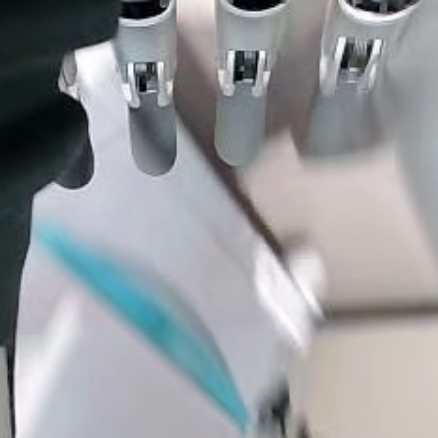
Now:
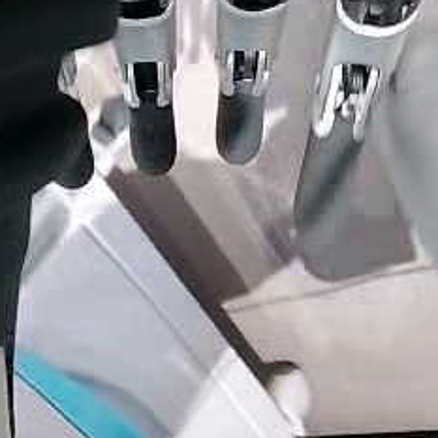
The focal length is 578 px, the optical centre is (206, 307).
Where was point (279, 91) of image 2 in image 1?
out of view
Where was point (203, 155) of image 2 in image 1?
hidden
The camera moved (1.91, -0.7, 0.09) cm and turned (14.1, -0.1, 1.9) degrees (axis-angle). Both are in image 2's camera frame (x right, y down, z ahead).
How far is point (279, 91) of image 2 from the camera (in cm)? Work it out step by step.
Match in image 1: out of view, so can't triangulate
Estimated depth ≈ 78.3 cm
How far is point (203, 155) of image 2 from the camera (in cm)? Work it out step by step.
Match in image 1: hidden, so can't triangulate
Estimated depth ≈ 87.3 cm
